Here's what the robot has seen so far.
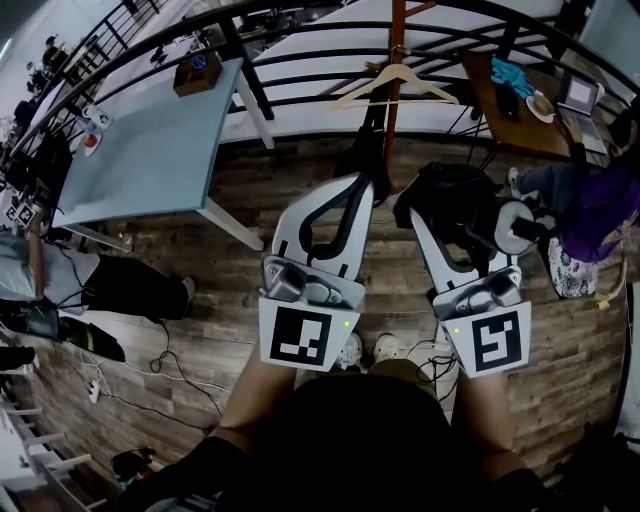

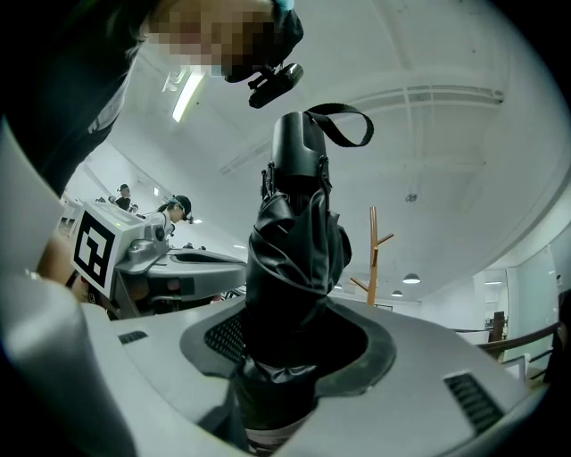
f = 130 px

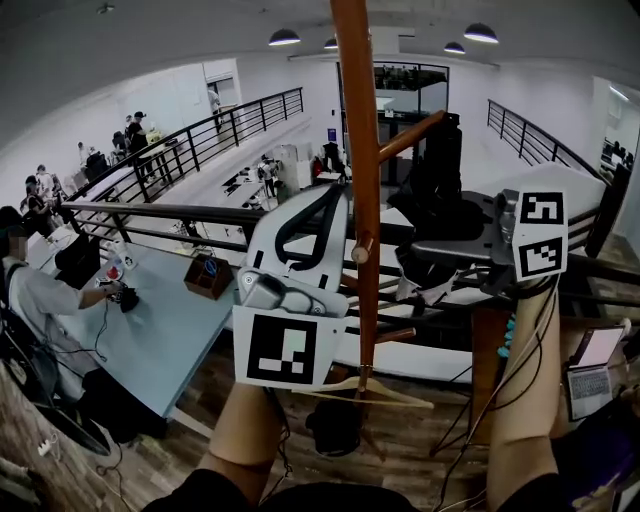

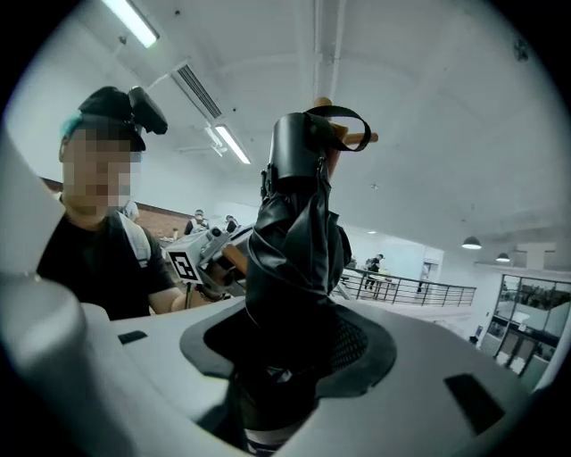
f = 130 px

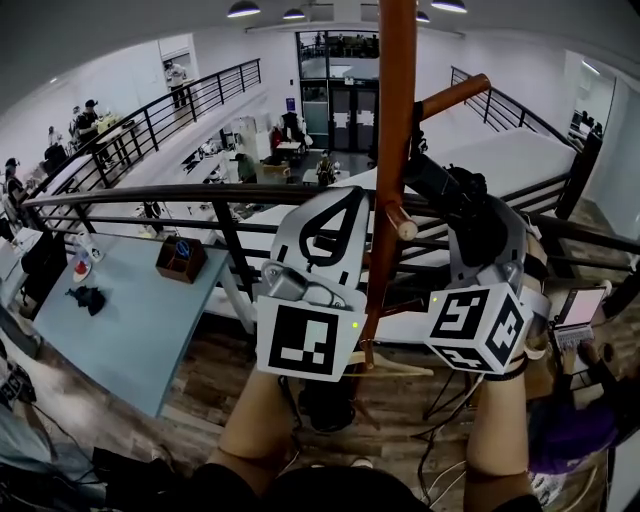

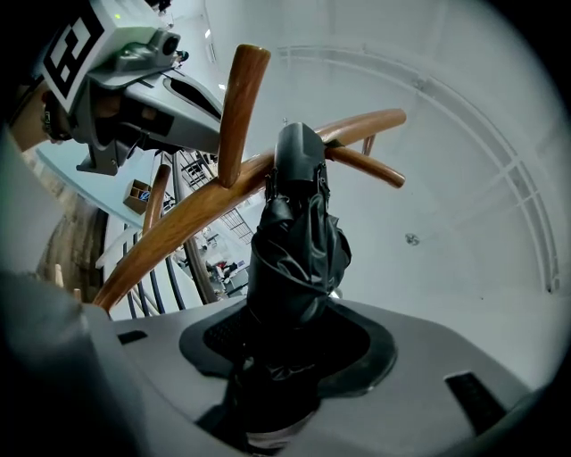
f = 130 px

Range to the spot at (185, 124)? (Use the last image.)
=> 7 centimetres
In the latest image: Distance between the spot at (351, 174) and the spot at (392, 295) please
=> 311 centimetres
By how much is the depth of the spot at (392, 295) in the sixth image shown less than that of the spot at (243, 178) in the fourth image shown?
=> 122 centimetres
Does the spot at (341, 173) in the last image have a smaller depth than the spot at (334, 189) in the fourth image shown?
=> yes
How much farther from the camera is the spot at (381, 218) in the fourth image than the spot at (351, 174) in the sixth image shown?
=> 78 centimetres
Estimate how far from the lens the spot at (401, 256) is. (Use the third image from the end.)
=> 377 centimetres
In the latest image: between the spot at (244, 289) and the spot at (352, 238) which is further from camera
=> the spot at (244, 289)
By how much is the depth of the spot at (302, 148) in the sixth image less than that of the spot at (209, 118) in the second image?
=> 190 centimetres
